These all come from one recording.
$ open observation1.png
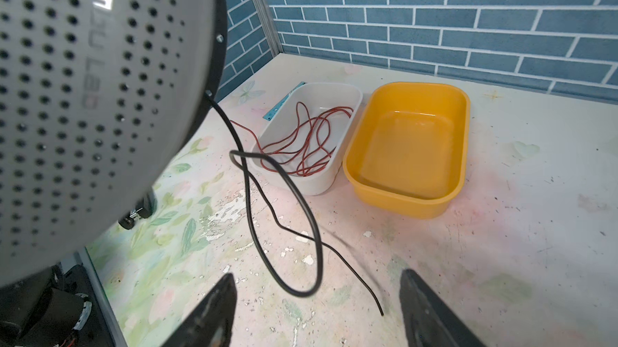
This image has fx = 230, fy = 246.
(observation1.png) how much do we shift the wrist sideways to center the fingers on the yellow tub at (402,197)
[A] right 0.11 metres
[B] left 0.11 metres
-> A
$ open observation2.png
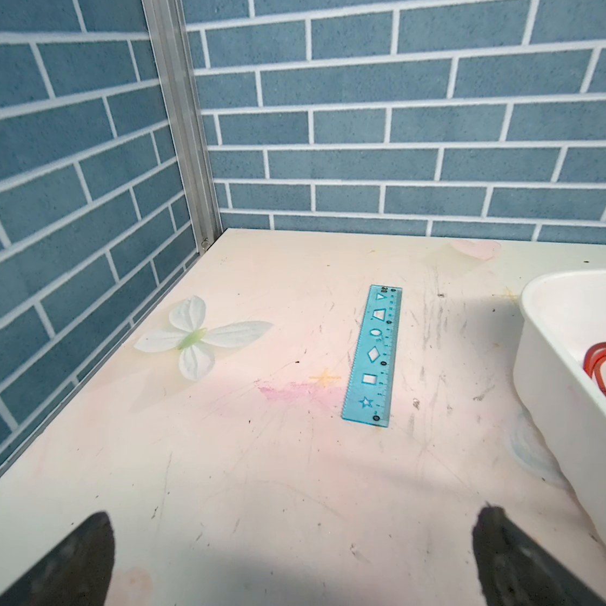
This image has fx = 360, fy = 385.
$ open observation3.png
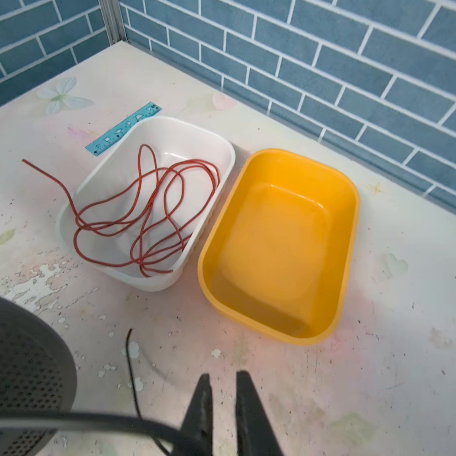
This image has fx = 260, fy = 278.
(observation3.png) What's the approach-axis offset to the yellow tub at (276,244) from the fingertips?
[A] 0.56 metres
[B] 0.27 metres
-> B
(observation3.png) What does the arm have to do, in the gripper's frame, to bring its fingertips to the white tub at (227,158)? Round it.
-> Right 0.01 metres, up 0.01 metres, forward 0.34 metres
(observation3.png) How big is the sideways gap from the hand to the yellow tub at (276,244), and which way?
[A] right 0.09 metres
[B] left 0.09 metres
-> A
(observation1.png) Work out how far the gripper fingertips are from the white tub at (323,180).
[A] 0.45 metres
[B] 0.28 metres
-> B
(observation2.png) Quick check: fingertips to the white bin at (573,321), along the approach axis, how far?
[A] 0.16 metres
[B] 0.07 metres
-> A
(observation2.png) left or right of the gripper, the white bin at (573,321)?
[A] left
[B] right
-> B
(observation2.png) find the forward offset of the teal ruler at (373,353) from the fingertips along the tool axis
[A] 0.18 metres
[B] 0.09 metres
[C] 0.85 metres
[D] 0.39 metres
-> A
